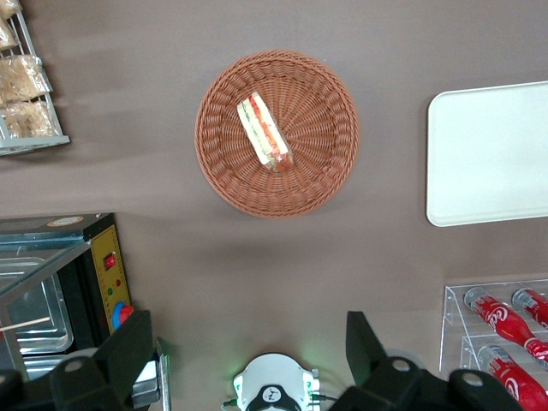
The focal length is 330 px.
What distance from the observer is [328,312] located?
74.5cm

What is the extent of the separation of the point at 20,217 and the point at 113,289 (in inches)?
10.04

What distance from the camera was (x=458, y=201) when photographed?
67.7 centimetres

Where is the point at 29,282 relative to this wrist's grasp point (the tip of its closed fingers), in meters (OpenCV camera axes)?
(-0.304, 0.040, 0.259)

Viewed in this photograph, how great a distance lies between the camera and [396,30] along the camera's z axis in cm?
59.6

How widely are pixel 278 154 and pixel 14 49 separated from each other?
1.670 ft

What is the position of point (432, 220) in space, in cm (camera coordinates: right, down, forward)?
(32.3, 2.2, 68.3)

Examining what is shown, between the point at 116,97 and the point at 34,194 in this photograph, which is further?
the point at 34,194

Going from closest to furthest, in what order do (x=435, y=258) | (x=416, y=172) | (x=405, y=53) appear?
1. (x=405, y=53)
2. (x=416, y=172)
3. (x=435, y=258)

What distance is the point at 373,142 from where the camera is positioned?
0.647 metres

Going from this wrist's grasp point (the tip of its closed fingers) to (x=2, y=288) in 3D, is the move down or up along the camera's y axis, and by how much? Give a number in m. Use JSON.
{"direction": "down", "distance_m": 0.041}

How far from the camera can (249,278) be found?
2.373 feet

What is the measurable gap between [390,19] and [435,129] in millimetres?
219

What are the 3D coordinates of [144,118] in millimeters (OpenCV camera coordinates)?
(-254, -176, 635)

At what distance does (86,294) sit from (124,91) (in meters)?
0.380

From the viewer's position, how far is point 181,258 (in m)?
0.710

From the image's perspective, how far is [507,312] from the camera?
630mm

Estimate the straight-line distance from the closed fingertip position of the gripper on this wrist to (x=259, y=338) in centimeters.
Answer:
64.8

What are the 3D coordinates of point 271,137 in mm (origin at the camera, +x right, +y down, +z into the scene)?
(-7, -118, 539)

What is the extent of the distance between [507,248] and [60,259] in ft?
2.773

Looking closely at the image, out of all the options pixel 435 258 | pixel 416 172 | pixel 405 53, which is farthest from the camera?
pixel 435 258

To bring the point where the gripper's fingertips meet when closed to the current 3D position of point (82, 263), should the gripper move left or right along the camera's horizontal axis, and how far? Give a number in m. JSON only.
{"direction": "left", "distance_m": 0.322}

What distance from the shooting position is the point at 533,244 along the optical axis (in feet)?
2.304

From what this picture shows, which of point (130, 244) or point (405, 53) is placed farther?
point (130, 244)

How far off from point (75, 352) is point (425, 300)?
0.732m

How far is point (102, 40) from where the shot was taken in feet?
1.966
